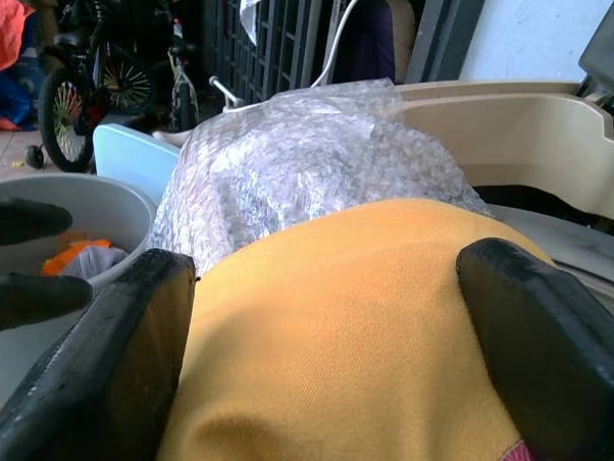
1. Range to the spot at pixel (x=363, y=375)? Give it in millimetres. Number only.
81
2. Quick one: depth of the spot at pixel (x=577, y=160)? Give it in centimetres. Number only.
38.1
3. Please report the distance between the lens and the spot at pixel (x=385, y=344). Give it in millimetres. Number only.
87
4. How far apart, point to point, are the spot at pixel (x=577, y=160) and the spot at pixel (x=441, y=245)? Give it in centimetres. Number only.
35.0
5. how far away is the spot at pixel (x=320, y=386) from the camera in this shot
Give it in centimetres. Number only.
7.7
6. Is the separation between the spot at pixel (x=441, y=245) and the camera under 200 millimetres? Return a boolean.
true
